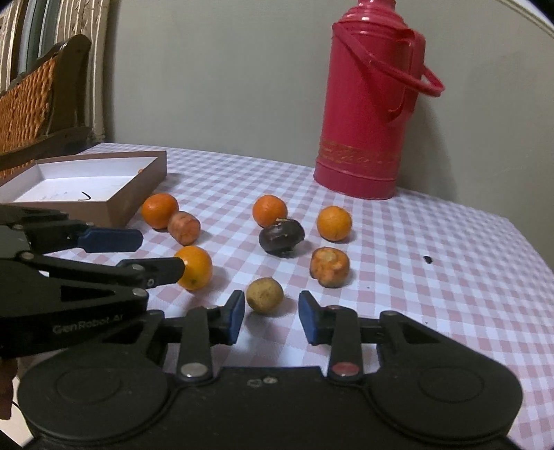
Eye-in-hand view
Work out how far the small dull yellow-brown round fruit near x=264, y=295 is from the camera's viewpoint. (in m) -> 0.162 m
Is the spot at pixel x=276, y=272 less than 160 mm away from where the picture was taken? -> No
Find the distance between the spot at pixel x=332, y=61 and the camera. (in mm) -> 339 mm
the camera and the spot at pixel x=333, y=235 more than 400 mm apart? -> No
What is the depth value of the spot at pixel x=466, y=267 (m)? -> 0.239 m
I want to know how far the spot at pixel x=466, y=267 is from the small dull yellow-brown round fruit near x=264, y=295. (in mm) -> 249 mm
